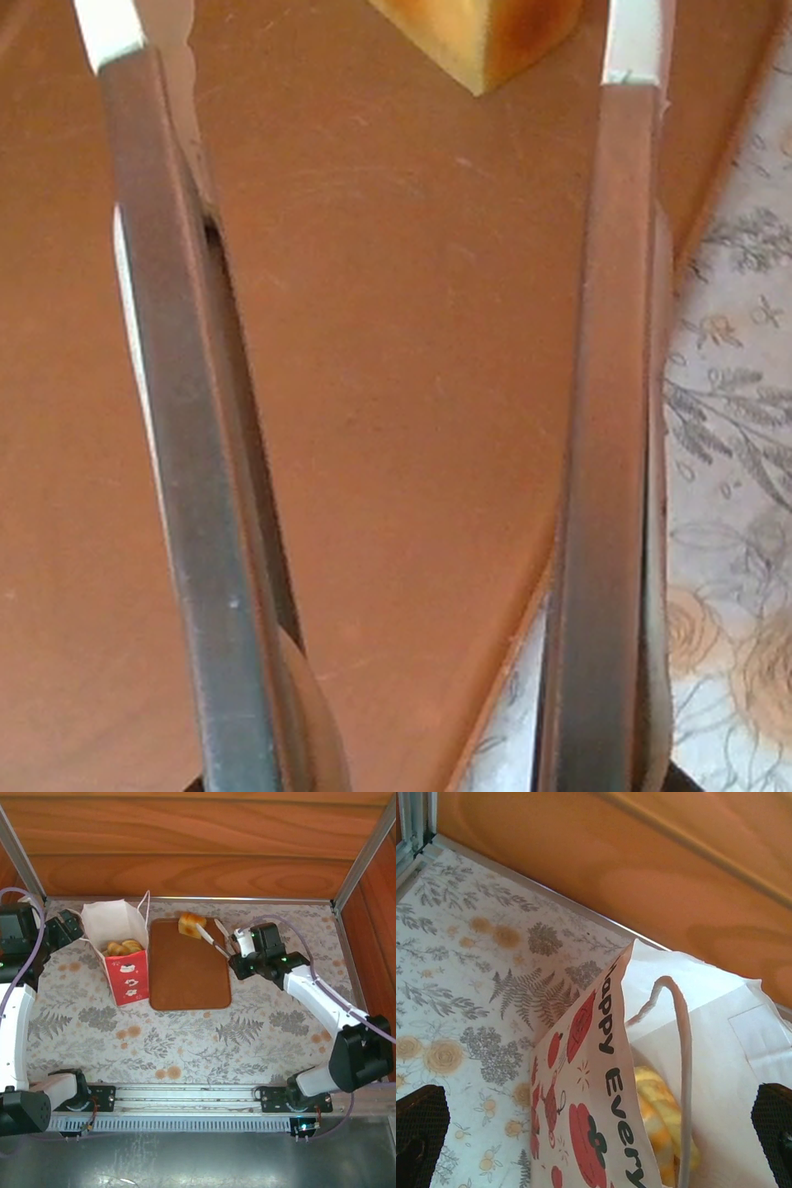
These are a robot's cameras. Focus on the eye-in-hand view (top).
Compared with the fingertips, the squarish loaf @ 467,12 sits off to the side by 0.013 metres to the right.
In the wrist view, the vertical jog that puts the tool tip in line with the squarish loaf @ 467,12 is 0.086 metres up.
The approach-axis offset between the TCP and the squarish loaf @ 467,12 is 0.230 metres.
